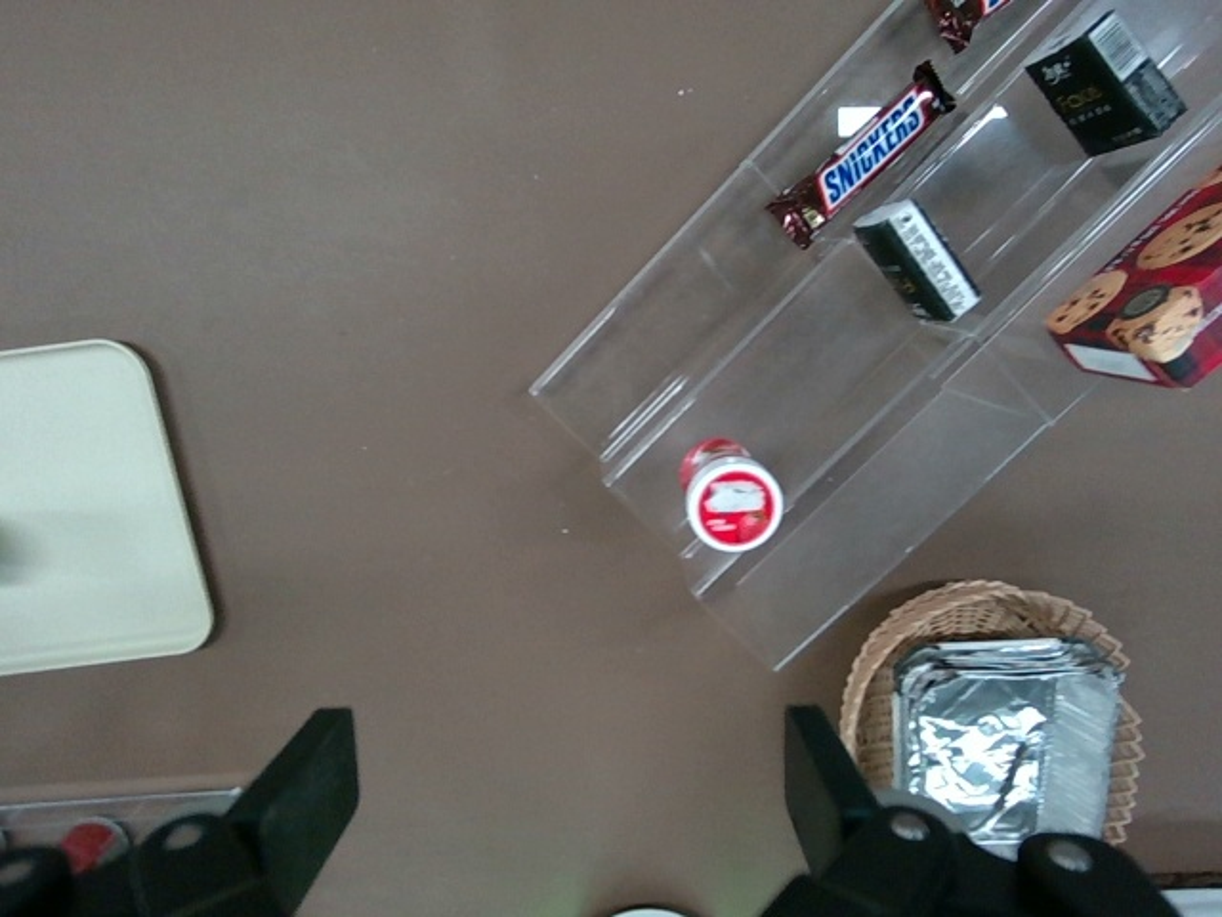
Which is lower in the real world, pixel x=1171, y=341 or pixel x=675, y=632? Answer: Pixel x=675, y=632.
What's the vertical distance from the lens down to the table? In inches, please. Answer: 22.9 inches.
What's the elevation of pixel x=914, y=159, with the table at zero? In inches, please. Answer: 0.7 inches.
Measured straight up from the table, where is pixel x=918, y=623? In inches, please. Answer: 1.7 inches.
